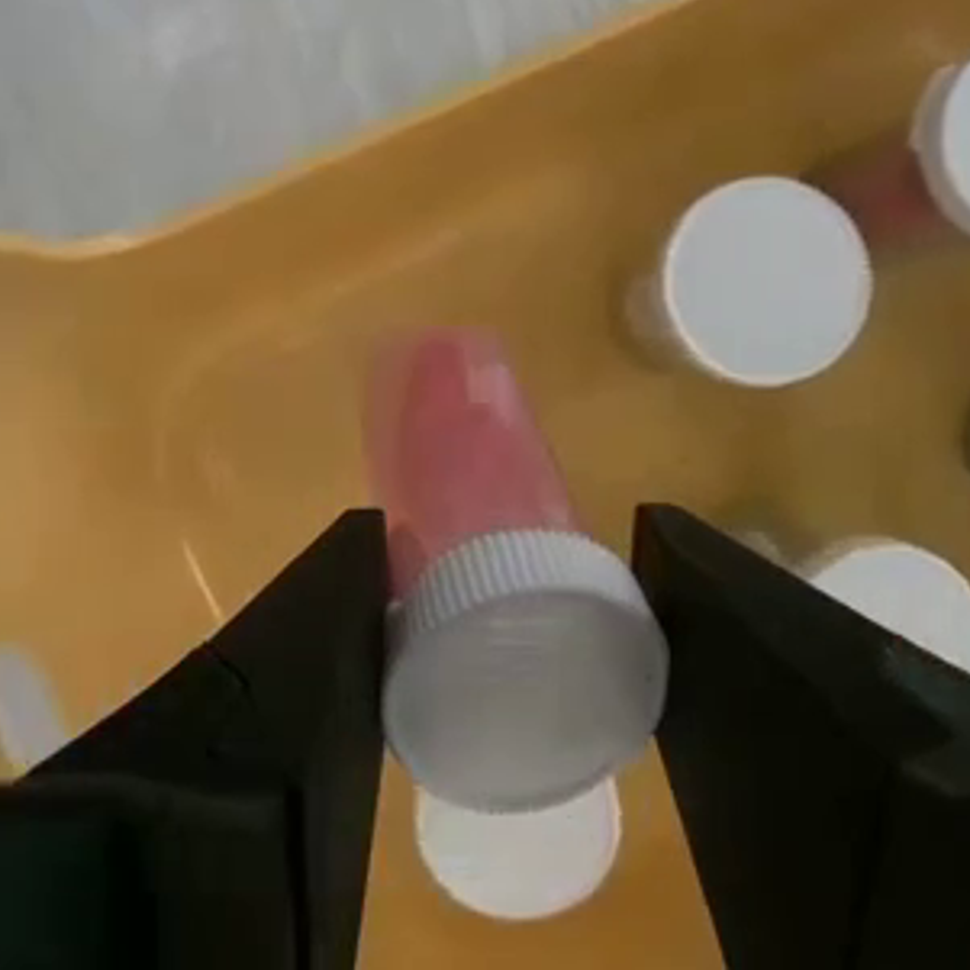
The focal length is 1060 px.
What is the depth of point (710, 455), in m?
0.186
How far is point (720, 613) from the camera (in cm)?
8.3
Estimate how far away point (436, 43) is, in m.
0.187
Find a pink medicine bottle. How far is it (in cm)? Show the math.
Position in the image: (526, 649)
Opposite edges: (390, 576), (619, 560)
Size in pixels = √((619 - 390)² + (576 - 560)²) = 230 px
Physical size ≈ 2.0 cm
Distance = focal length · physical size / size in pixels = 1060 · 2.0 / 230 = 9.2 cm
